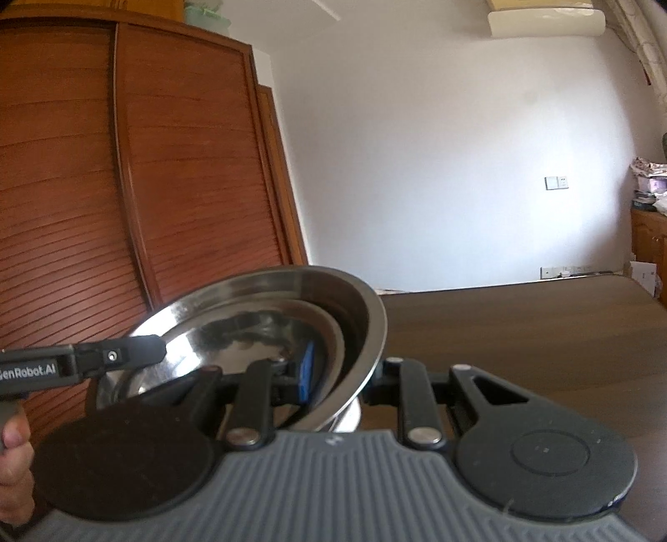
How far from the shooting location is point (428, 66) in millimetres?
1595

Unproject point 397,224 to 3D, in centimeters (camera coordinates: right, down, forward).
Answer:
(39.6, -36.9, 207.5)

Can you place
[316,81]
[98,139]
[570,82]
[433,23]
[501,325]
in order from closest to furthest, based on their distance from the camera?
[501,325]
[98,139]
[570,82]
[433,23]
[316,81]

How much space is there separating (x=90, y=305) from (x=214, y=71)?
40.39 inches

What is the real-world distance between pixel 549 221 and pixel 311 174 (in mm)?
1713

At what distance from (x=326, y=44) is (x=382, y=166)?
107.2 centimetres

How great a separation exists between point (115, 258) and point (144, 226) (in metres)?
0.134

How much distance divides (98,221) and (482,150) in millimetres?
1941

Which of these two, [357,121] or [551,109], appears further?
[357,121]

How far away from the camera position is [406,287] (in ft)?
7.180

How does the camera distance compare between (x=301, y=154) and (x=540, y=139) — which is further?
(x=301, y=154)

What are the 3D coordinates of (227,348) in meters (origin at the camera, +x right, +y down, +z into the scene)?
(-0.070, 0.043, 0.181)

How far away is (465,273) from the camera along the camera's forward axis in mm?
1948

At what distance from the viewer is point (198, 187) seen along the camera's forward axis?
981 mm

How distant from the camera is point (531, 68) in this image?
4.212ft

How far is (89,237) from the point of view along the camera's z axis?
64.3 cm

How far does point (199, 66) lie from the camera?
0.942 meters

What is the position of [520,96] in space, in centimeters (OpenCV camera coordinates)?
(108.8, -109.7, 140.0)

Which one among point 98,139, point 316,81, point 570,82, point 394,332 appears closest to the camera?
point 394,332

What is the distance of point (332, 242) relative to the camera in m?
2.365

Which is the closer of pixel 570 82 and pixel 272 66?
pixel 570 82

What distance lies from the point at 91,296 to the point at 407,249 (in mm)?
1864

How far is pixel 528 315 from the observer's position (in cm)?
30.9
